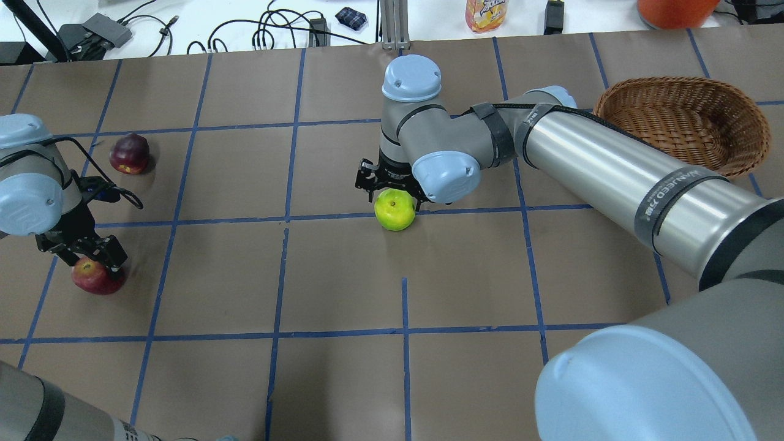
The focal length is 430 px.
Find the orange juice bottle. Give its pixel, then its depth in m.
(482, 16), 1.146 m
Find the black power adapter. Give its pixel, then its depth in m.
(554, 10), 1.180 m
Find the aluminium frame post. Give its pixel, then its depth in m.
(394, 22), 0.995 m
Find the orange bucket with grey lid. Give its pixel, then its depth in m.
(670, 15), 1.095 m
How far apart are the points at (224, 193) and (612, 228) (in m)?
0.808
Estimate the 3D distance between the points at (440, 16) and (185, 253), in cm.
92.4
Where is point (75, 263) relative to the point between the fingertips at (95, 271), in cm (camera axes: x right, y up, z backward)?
-4.1, 1.4, -0.2
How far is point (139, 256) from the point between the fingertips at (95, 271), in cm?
7.8
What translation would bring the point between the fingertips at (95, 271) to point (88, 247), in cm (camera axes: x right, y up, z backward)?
3.2, 4.9, 6.4
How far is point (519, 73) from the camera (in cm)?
102.1
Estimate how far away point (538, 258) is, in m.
0.831
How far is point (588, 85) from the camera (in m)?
0.992
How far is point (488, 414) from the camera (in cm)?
71.9
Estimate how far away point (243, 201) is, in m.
0.915
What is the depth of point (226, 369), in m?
0.773
